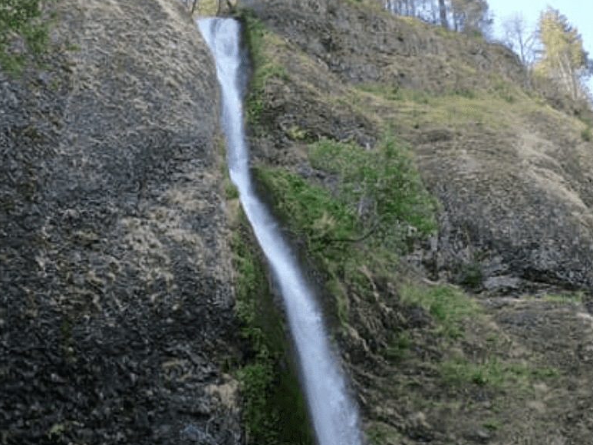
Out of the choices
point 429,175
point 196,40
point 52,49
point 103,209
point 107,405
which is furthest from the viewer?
point 429,175

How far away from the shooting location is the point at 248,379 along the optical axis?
11911 millimetres

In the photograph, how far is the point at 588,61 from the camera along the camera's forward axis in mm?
57773

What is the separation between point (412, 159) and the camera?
24.3 meters

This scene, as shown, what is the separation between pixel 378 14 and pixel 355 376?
23643 millimetres

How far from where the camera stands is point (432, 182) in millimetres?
23666

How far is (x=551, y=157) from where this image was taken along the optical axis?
26.4m

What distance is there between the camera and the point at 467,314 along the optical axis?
19.1 meters

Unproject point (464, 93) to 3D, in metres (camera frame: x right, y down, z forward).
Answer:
(7.39, -5.65, 32.52)

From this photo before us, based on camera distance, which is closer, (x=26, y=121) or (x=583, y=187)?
(x=26, y=121)

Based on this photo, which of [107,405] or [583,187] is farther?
[583,187]

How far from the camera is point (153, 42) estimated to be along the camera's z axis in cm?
1792

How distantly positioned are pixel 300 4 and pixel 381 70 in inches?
178

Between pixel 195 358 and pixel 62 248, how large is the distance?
2.78 metres

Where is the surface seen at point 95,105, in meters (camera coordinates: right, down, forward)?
(-4.09, -2.38, 15.02)

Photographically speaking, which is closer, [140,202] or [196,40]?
[140,202]

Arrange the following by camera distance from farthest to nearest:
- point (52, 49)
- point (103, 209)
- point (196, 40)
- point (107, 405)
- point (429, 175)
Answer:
point (429, 175) > point (196, 40) > point (52, 49) > point (103, 209) > point (107, 405)

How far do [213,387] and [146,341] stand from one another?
4.13ft

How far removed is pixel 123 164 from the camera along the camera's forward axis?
46.5 feet

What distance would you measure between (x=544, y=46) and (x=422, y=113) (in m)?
30.8

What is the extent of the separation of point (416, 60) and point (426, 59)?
624mm

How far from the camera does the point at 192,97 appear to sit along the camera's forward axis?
17.2 m

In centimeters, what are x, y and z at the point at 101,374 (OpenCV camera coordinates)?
(-283, 221, 1072)
